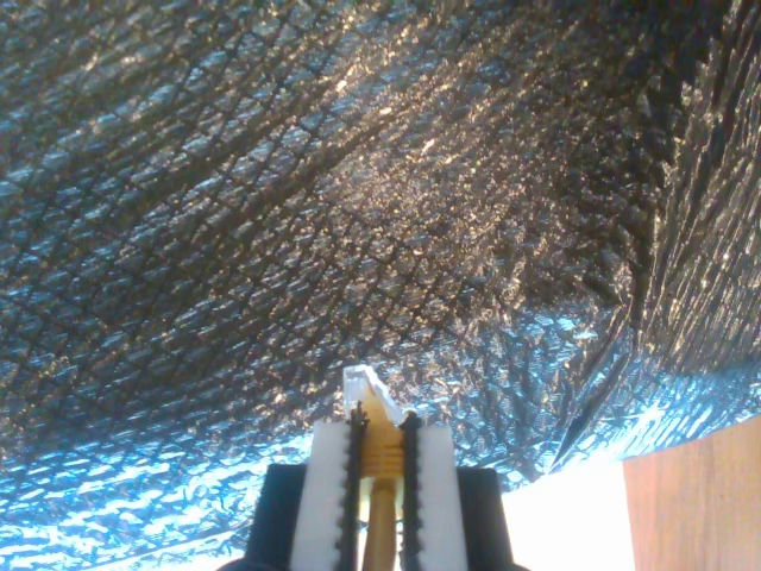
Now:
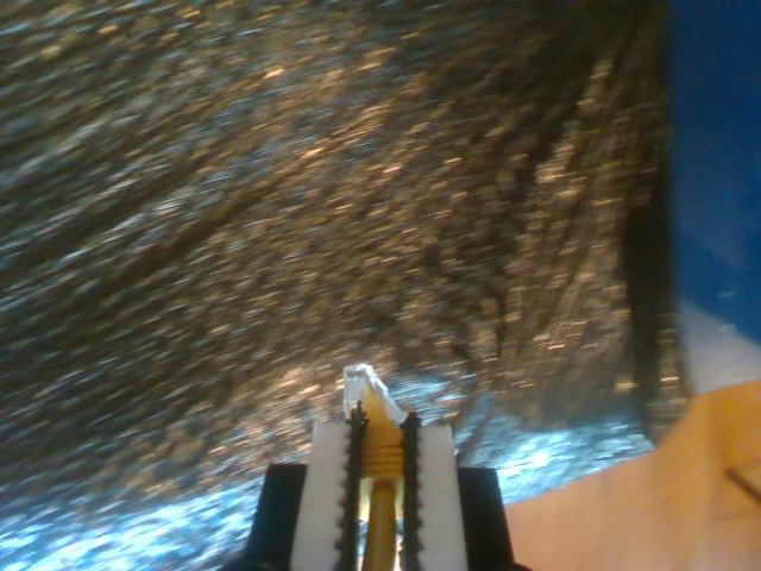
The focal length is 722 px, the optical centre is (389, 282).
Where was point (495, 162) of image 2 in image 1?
[630, 83]
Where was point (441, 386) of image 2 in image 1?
[575, 322]
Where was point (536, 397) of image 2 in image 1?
[680, 337]
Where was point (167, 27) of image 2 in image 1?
out of view
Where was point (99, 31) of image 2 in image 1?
out of view
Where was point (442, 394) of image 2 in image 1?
[576, 331]
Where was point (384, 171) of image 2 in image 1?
[512, 98]
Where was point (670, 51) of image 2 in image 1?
out of view
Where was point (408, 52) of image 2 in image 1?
out of view
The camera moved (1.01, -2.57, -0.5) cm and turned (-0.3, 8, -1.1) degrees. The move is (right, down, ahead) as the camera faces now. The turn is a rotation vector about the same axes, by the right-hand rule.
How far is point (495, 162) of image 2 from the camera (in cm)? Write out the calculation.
In image 1: (630, 83)
Lens distortion: small
With the camera's turn undone = (630, 83) rotated by (0.3, -8, 1.1) degrees = (526, 90)
Disparity in y = 90 − 162 = -72 px
Pixels from centre = 90 − 282 = -192 px
Depth = (focal length × move down − pixels from centre × move ahead) / disparity = (722 × (-2.57) − (-192) × (-0.5)) / (-72) = (-1855.54 − 96) / (-72) = -1951.54 / (-72) = 27.1 cm
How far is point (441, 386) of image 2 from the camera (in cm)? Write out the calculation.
In image 1: (575, 322)
Lens distortion: small
With the camera's turn undone = (575, 322) rotated by (0.3, -8, 1.1) degrees = (470, 320)
Disparity in y = 320 − 386 = -66 px
Pixels from centre = 320 − 282 = 38 px
Depth = (focal length × move down − pixels from centre × move ahead) / disparity = (722 × (-2.57) − 38 × (-0.5)) / (-66) = (-1855.54 − (-19)) / (-66) = -1836.54 / (-66) = 27.8 cm
